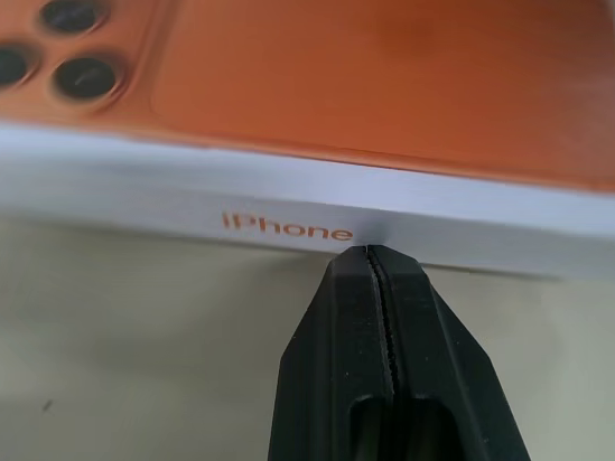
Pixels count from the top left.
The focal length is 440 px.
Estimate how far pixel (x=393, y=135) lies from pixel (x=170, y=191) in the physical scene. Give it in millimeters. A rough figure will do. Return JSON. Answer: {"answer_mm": 43}
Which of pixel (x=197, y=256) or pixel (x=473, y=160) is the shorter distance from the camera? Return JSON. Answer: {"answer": "pixel (x=473, y=160)"}
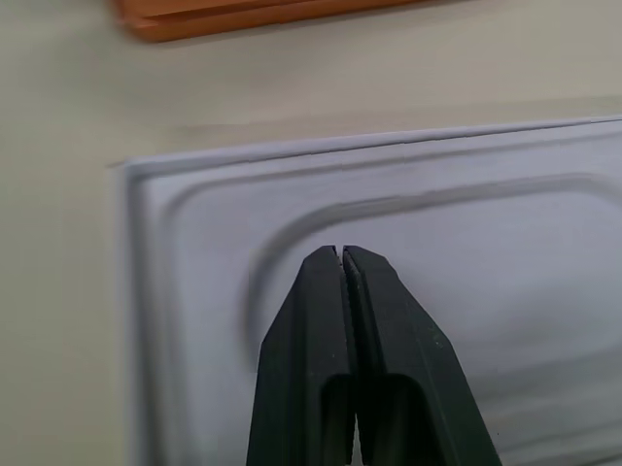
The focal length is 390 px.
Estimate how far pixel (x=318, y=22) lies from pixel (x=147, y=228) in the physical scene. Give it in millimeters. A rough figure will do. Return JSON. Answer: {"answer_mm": 107}
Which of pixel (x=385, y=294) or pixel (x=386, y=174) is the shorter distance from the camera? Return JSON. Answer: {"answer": "pixel (x=385, y=294)"}
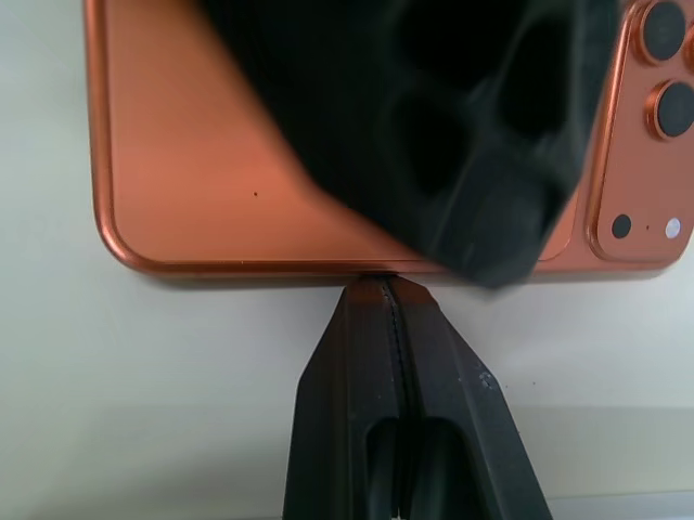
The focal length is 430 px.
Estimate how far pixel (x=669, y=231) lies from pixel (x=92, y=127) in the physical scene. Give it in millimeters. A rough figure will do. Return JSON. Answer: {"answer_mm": 139}
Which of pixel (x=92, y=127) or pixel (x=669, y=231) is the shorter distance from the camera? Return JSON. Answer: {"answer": "pixel (x=92, y=127)"}
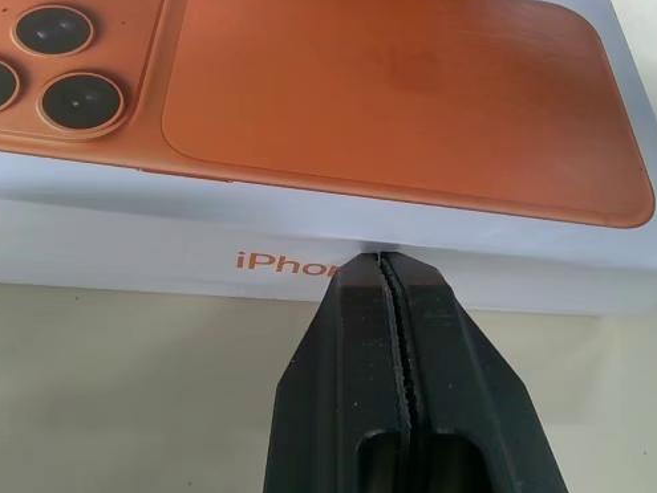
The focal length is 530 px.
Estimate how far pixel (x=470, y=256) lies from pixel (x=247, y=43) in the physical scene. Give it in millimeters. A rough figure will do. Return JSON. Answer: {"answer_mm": 61}
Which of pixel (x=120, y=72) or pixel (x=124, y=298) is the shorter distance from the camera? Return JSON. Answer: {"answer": "pixel (x=120, y=72)"}
